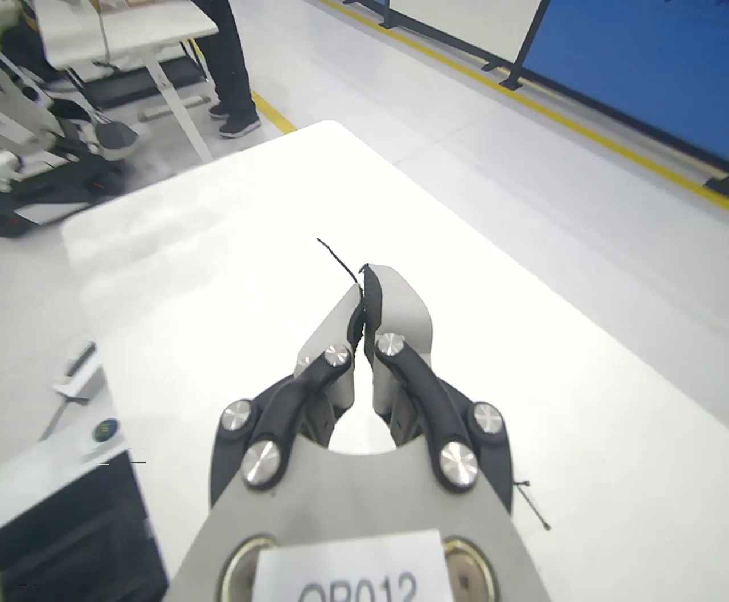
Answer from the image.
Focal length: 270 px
The distance between the lens and pixel <558, 572> is 0.26 m.
The camera sees pixel <430, 178> at a depth of 1.46 m.
Between pixel <282, 423> and pixel <356, 54>, the nearer to the camera turns out to be pixel <282, 423>.
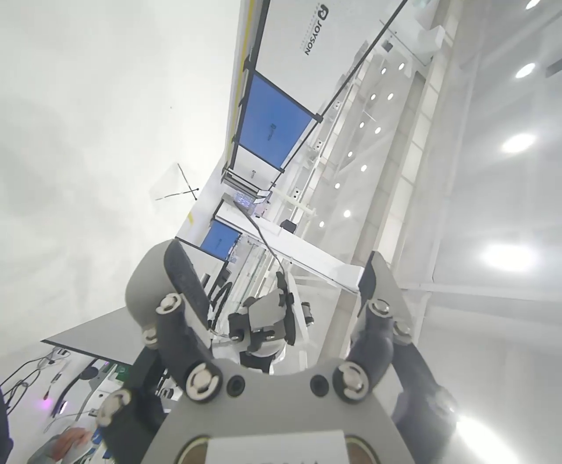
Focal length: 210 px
The distance between the lens and pixel <351, 308> is 4.66 m.
The camera sees pixel <413, 95> at a depth of 5.30 m.
Between pixel <501, 149> and pixel <71, 79>, the nearer to the camera turns out to be pixel <71, 79>.
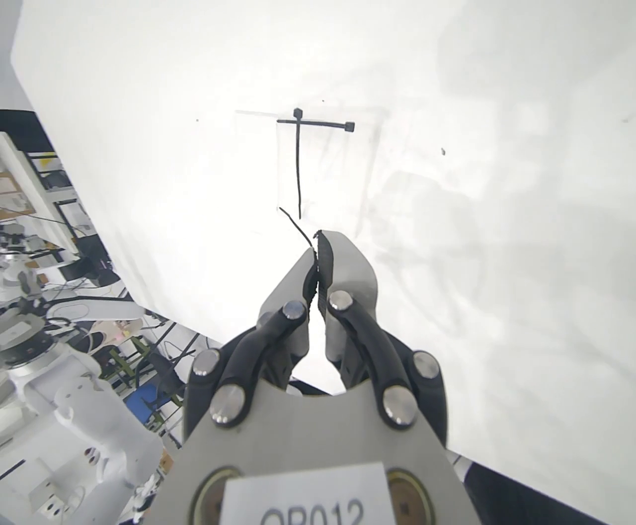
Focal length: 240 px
The distance between the lens and pixel <559, 223> is 0.13 m.
The camera sees pixel <238, 104> at a depth of 0.20 m.
Between pixel <477, 181> and pixel <346, 424>, the nearer to the camera turns out to be pixel <346, 424>.
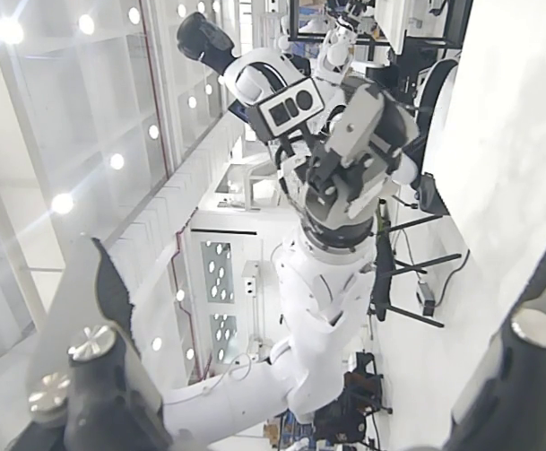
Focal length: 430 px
The distance between the lens and pixel <4, 161> is 4.16 m.
The camera sees pixel <365, 129> at a depth of 0.25 m.
Between pixel <81, 27> and pixel <496, 260>, the nearer to the camera turns out to be pixel <496, 260>.
